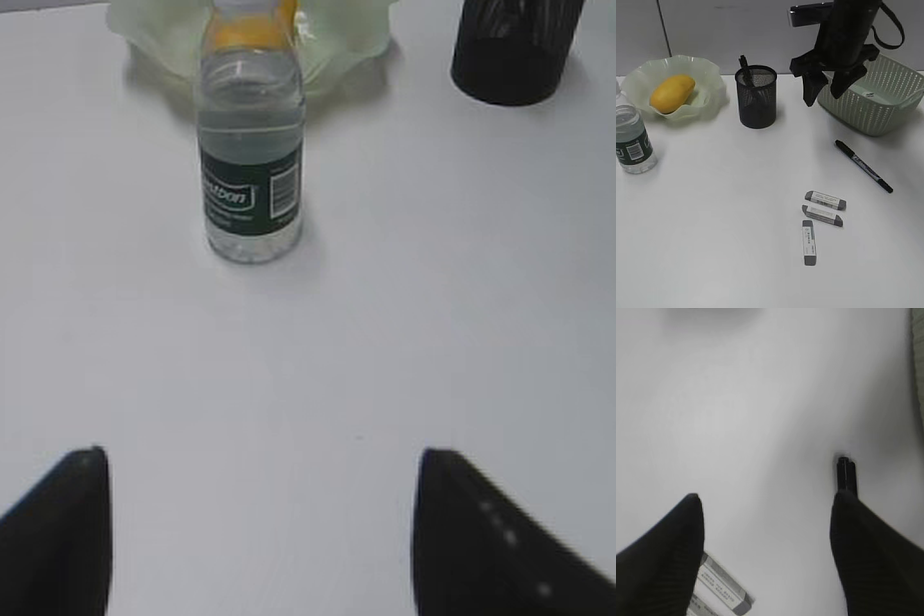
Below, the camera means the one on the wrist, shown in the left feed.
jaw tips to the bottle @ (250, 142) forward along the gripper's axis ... 311 mm.
